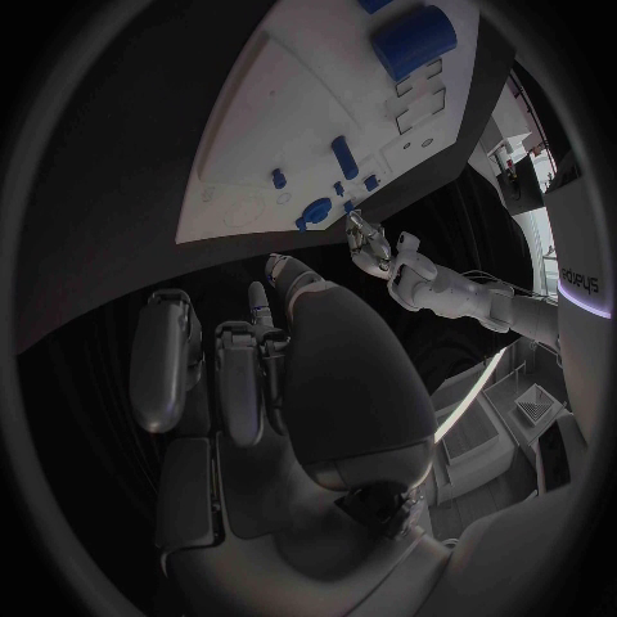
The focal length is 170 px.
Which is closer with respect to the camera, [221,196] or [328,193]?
[221,196]

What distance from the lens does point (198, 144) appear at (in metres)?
0.103

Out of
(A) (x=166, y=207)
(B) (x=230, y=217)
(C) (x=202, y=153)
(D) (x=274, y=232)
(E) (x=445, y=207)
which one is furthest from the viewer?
(E) (x=445, y=207)

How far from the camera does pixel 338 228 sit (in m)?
0.549

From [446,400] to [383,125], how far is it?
2.807m

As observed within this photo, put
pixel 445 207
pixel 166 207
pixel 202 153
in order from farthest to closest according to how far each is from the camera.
pixel 445 207 → pixel 166 207 → pixel 202 153

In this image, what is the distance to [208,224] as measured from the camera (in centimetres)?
20.0

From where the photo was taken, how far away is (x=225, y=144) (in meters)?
0.100

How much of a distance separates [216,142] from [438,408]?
2.876 meters

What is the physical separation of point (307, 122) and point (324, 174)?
0.116 m

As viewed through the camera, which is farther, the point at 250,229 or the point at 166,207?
the point at 250,229

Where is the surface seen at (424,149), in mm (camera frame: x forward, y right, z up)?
(221, 222, 235)

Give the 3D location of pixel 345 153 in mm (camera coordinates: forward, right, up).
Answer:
(148, 41, 127)

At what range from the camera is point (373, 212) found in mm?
546

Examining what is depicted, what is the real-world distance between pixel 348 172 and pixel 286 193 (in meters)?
0.110

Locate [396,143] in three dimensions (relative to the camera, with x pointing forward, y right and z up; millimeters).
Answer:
(190, 136, 196)

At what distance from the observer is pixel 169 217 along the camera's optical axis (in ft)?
0.495

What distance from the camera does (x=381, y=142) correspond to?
0.190 m

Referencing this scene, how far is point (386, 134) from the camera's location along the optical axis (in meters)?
0.175

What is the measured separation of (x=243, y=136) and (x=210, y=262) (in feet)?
0.846

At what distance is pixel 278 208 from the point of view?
0.259 metres

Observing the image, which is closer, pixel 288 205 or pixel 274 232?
pixel 288 205

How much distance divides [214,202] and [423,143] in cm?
33.2
